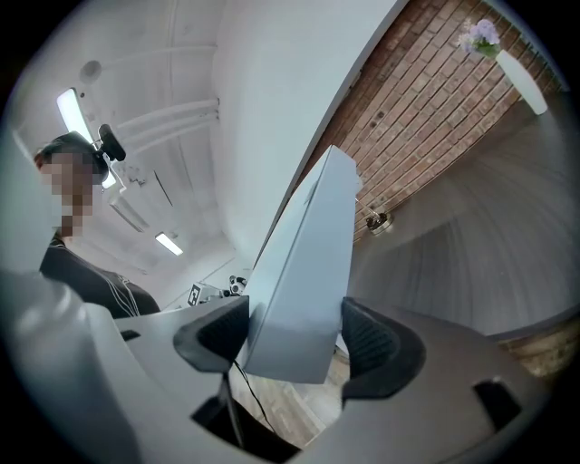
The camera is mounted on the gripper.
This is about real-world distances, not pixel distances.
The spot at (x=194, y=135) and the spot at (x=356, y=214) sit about 2.41 metres from each other.
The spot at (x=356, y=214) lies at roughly 1.00 metres from the camera.
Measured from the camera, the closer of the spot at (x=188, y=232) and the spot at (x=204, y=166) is the spot at (x=204, y=166).
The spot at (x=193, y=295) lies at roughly 0.27 metres from the camera.
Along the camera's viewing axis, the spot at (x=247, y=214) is 2.12 metres out.
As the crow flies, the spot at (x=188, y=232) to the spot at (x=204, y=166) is 2.02 metres.
